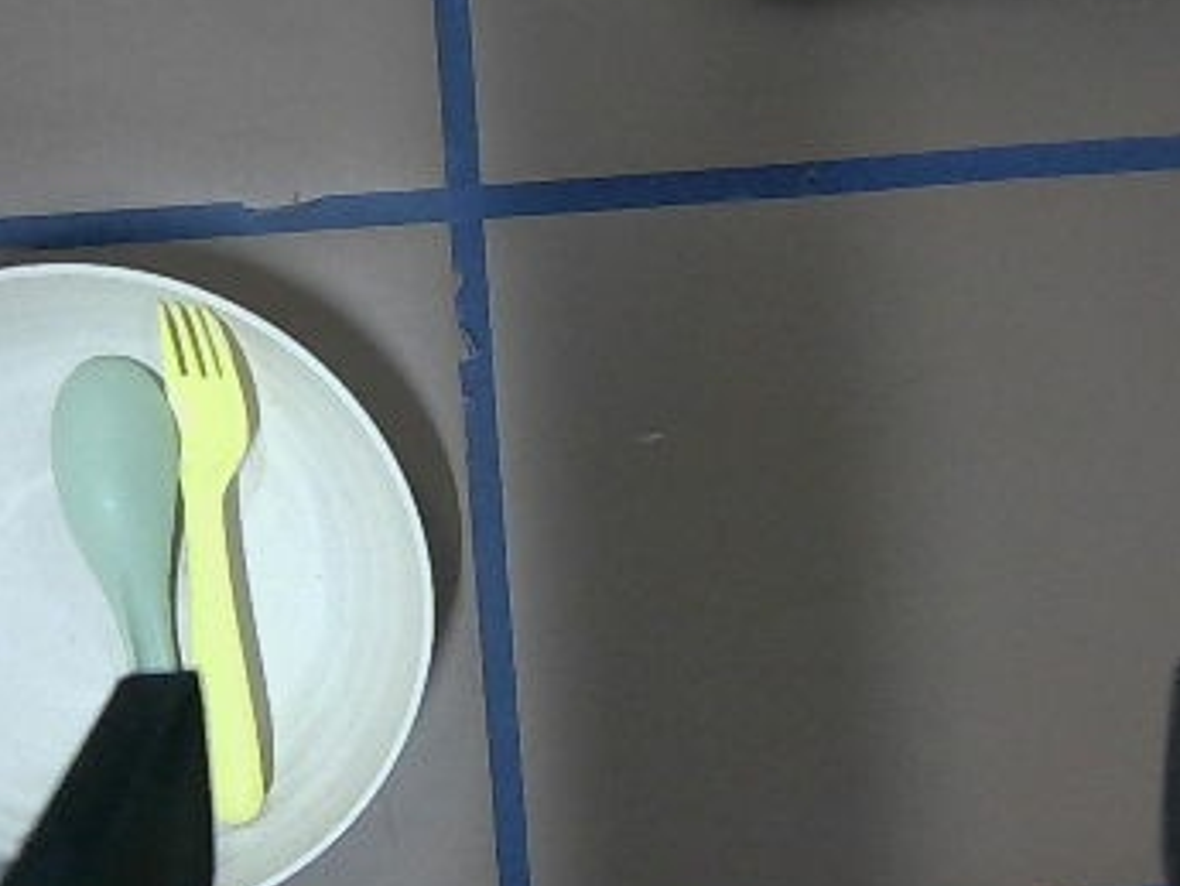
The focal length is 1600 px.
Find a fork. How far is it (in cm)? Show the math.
Position in the image: (203, 371)
Edge pixels: (199, 309), (251, 820)
Size in the image = √((251 − 199)² + (820 − 309)²) = 514 px
Actual size ≈ 15.6 cm
Depth = focal length × actual size / size in the image = 1600 × 15.6 / 514 = 48.6 cm
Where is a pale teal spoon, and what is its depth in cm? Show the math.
Position in the image: (111, 405)
Edge pixels: (114, 357), (114, 607)
Size in the image = 607 − 357 = 250 px
Actual size ≈ 7.2 cm
Depth = focal length × actual size / size in the image = 1600 × 7.2 / 250 = 46.1 cm
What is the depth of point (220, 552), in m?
0.462
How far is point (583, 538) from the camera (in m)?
0.481
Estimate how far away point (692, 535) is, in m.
0.481
